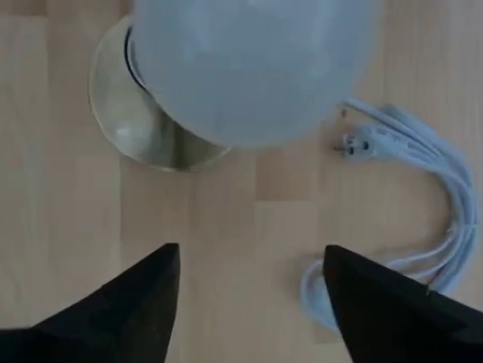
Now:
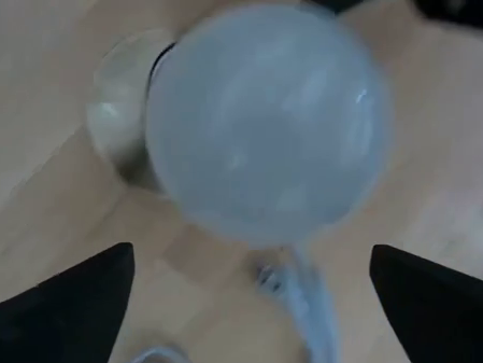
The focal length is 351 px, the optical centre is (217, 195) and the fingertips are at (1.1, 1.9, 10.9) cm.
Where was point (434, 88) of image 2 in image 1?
out of view
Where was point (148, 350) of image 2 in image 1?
[307, 270]
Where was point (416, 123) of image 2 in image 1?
out of view
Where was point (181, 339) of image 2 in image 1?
[324, 245]
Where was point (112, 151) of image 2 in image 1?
[155, 156]
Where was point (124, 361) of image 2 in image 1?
[296, 291]
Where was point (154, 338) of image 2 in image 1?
[304, 259]
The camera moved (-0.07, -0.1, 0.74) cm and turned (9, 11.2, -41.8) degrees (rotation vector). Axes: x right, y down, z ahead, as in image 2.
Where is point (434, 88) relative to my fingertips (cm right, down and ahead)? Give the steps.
Match in image 1: out of view, so can't triangulate
Depth by eye ≈ 26.8 cm
Right of the camera ≈ 16.8 cm
Down from the camera ≈ -8.3 cm
From the fingertips = (right, down, depth) − fingertips = (16.8, -8.3, 26.8) − (1.1, 1.9, 10.9) = (15.7, -10.2, 15.9) cm
If I closed now, would that point be between the fingertips? no
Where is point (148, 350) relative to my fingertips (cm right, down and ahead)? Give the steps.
Match in image 1: (307, 270)
Lens distortion: small
With the camera's turn undone = (307, 270) rotated by (-9, -11.2, 41.8) degrees = (150, 343)
Parallax in y = 343 − 350 = -7 px, too small to triangulate
Depth by eye ≈ 22.0 cm
Right of the camera = (x − centre x) × depth ÷ focal length = (148 − 217) × 22.0 ÷ 351 = -4.3 cm
Down from the camera = (y − centre y) × depth ÷ focal length = (350 − 195) × 22.0 ÷ 351 = 9.7 cm
From the fingertips = (right, down, depth) − fingertips = (-4.3, 9.7, 22.0) − (1.1, 1.9, 10.9) = (-5.4, 7.8, 11.1) cm
If I closed now, would that point be between the fingertips? no
